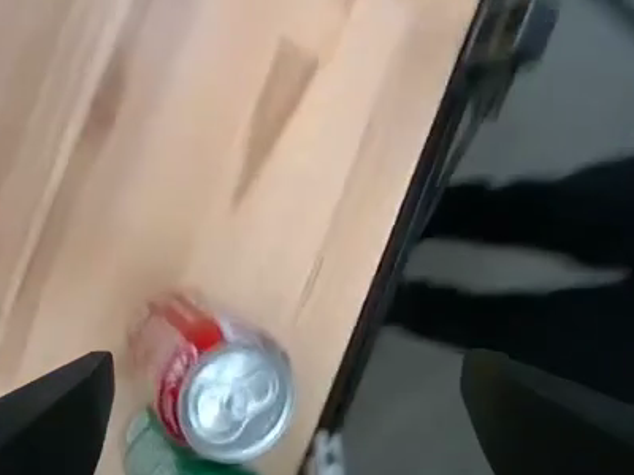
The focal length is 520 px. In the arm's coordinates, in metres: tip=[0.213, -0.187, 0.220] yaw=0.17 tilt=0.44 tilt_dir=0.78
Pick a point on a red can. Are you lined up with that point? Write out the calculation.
Red can: pixel (219, 385)
Spot straight below the gripper: (131, 283)
Error right in the picture ~ 0.018 m
Error up in the picture ~ -0.032 m
Picture right, in the arm's axes = (cos(yaw), sin(yaw)) = (cos(0.17), sin(0.17)) = (0.986, 0.169)
Picture up, in the arm's axes = (-sin(yaw), cos(yaw)) = (-0.169, 0.986)
Move = error right * picture right + error up * picture up = 0.018 * (0.986, 0.169) + (-0.032) * (-0.169, 0.986) = (0.023, -0.029) m
Target = tip + move = (0.213, -0.187) + (0.023, -0.029) = (0.236, -0.216) m
Length of the move = sqrt(0.023**2 + (-0.029)**2) = 0.037 m
Lined up (within 0.02 m)? 0.037 >= 0.02, so no
